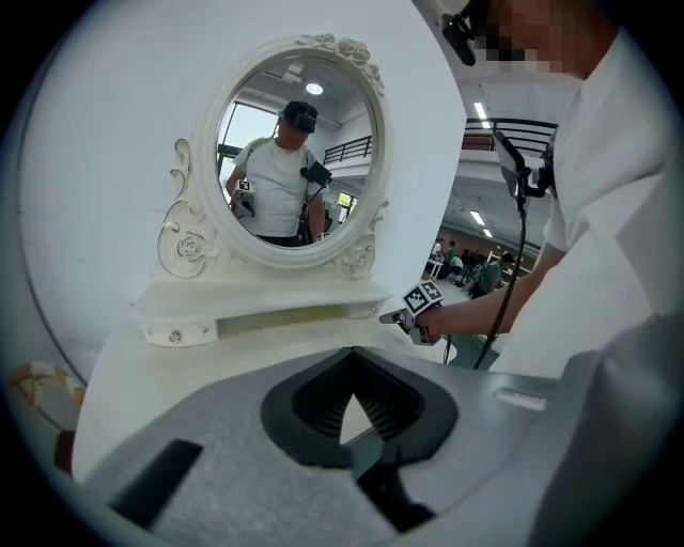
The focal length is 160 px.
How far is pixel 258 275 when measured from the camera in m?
0.41

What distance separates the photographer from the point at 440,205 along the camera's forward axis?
84.7 centimetres

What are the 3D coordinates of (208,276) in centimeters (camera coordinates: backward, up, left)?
(-32.9, -1.0, 33.2)

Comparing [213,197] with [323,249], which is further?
[323,249]

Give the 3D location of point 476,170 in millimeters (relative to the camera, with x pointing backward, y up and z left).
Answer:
(-2339, 2021, -2613)

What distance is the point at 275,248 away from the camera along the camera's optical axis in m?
0.41

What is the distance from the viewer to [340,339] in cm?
44.1

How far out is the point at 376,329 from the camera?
0.53 m

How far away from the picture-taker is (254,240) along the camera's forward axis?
372mm

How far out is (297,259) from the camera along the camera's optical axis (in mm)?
441

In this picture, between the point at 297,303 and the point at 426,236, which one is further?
the point at 426,236

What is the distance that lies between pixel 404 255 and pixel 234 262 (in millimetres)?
739

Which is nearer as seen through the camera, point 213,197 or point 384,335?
point 213,197

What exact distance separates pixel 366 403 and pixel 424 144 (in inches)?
35.24

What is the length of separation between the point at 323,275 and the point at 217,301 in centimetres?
32.0

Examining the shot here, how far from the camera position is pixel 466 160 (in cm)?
243.3

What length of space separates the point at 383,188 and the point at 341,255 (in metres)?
0.27
